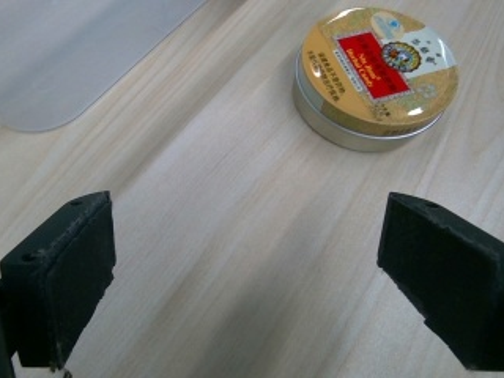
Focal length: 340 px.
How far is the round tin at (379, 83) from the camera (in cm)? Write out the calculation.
Real size ≈ 6.7 cm
Endpoints: (303, 45), (442, 114)
Apparent size = √((442 − 303)² + (114 − 45)²) = 155 px
Distance = focal length × real size ÷ apparent size = 340 × 6.7 ÷ 155 = 14.7 cm
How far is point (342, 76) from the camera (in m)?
0.150
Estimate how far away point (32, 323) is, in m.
0.064
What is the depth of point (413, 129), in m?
0.146
